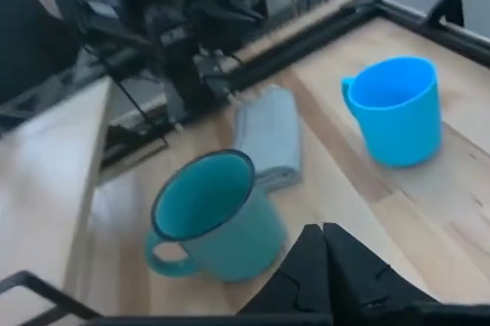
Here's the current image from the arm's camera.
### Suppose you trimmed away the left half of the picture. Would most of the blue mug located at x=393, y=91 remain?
yes

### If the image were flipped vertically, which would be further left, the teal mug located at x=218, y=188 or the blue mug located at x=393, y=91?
the teal mug

